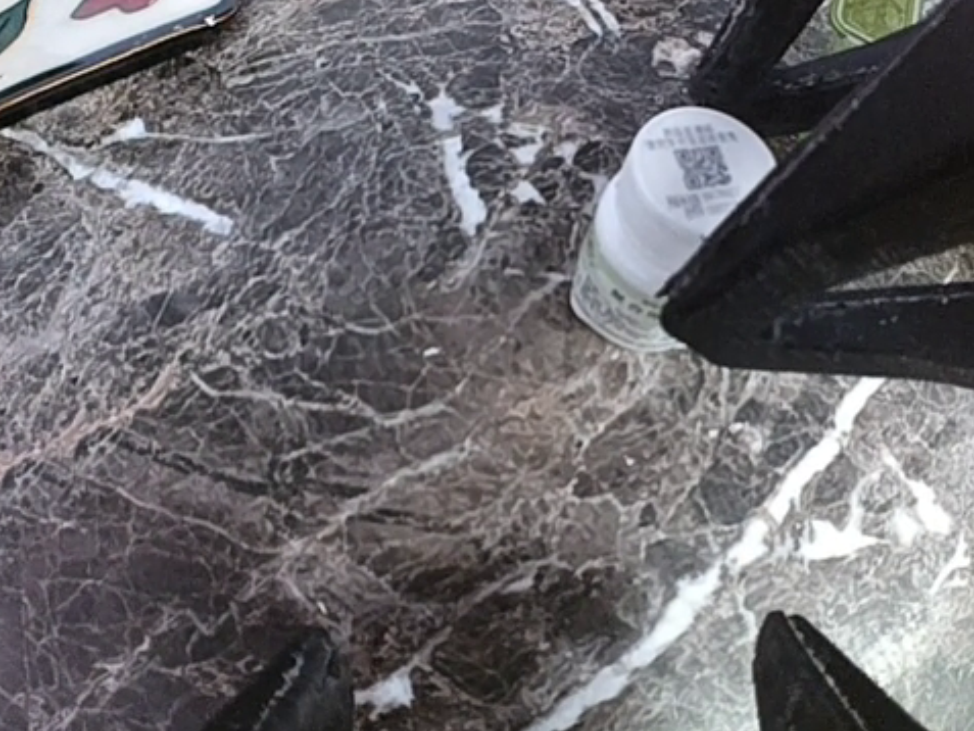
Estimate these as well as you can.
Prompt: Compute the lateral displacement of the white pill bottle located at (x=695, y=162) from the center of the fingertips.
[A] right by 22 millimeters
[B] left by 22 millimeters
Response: [A]

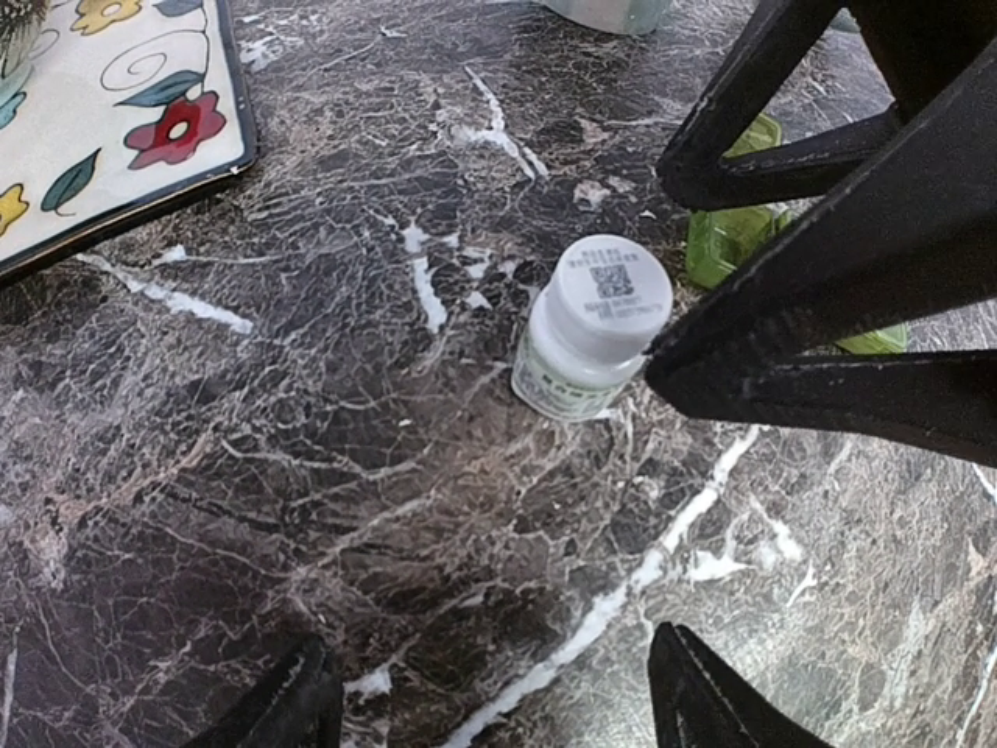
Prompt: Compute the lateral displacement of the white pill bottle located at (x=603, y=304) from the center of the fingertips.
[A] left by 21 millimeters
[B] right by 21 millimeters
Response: [B]

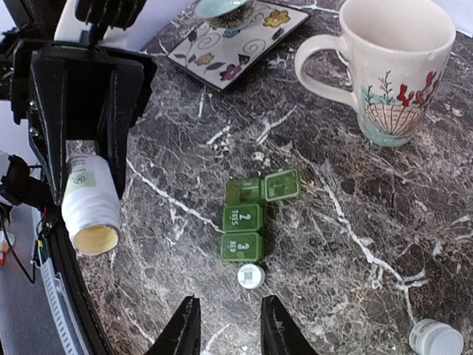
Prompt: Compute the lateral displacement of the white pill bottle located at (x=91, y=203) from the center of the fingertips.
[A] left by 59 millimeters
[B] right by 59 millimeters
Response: [A]

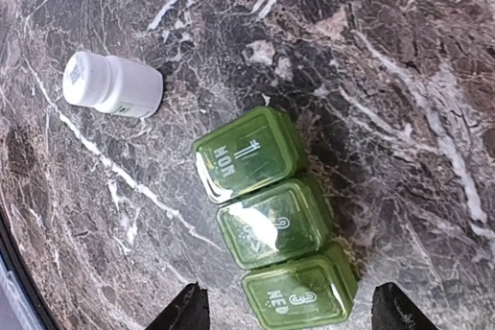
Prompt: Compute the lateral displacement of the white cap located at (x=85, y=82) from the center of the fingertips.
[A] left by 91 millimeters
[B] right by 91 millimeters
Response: [A]

